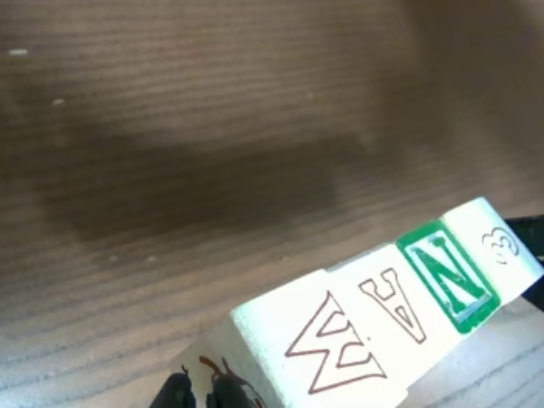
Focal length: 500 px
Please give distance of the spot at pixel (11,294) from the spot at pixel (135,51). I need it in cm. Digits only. 8.8
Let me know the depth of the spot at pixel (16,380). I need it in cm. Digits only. 13.6
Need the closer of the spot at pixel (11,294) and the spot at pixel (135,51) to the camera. spot at pixel (11,294)
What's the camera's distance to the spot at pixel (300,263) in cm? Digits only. 21.0
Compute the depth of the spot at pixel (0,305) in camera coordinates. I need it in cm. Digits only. 13.4
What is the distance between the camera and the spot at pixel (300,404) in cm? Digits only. 8.7
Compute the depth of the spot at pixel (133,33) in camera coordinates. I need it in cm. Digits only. 16.5
